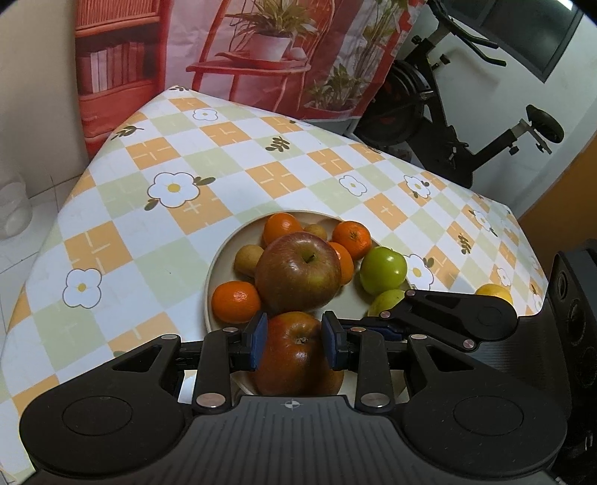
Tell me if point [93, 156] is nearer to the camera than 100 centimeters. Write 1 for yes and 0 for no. 1
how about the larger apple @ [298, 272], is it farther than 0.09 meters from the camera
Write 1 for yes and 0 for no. 1
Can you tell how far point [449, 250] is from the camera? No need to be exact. About 37 centimeters
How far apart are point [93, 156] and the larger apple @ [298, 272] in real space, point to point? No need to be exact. About 68 centimeters
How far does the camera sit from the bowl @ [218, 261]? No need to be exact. About 21 centimeters
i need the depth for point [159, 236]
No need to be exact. About 24 centimeters
